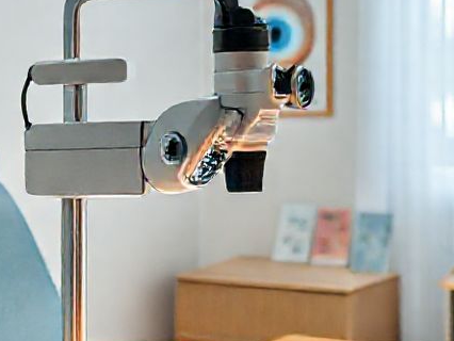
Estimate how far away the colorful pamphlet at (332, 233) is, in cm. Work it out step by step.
Edge pixels: (330, 207), (330, 265)
Real size ~ 25.6 cm
Size in the image = 265 - 207 = 58 px
Focal length ~ 970 px
Distance from the camera = focal length * real size / size in the image = 970 * 25.6 / 58 = 428.1 cm
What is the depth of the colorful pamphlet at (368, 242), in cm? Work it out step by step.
Edge pixels: (373, 211), (367, 273)
Real size ~ 26.2 cm
Size in the image = sqrt((373 - 367)**2 + (273 - 211)**2) = 62 px
Distance from the camera = focal length * real size / size in the image = 970 * 26.2 / 62 = 409.9 cm
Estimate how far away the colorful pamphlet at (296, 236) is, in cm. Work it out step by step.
Edge pixels: (299, 203), (289, 262)
Real size ~ 26.7 cm
Size in the image = sqrt((299 - 289)**2 + (262 - 203)**2) = 60 px
Distance from the camera = focal length * real size / size in the image = 970 * 26.7 / 60 = 431.6 cm
